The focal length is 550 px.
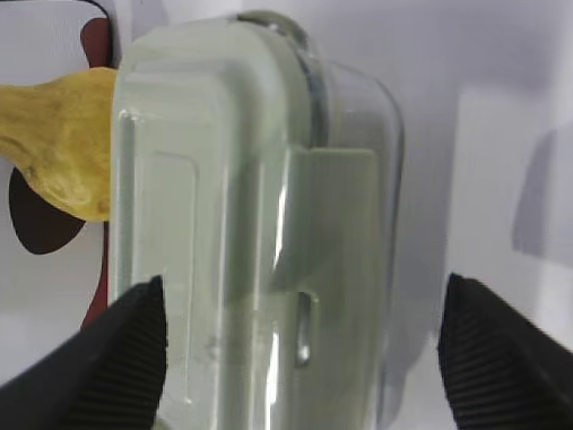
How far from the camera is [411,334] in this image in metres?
0.173

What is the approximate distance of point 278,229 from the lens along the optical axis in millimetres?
125

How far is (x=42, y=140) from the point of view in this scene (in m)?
0.257

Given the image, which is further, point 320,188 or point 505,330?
point 320,188

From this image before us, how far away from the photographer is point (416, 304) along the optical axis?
171 millimetres

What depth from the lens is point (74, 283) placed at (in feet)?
1.077

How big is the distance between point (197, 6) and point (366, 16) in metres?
0.114

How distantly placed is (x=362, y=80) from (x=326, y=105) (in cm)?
5.6

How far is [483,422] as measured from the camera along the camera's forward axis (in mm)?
99

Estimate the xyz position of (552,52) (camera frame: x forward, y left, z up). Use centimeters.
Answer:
(13.3, -6.5, 4.0)

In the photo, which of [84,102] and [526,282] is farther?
[84,102]

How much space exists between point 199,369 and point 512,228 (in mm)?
91

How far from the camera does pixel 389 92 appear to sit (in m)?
0.174

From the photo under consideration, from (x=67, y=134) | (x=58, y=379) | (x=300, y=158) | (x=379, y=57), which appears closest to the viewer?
(x=58, y=379)

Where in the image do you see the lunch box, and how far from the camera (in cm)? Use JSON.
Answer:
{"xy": [259, 254], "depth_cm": 13.0}

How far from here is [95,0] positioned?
1.176 feet

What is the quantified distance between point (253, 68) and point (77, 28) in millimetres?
251

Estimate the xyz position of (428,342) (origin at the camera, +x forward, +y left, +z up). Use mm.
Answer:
(168, -43, -39)
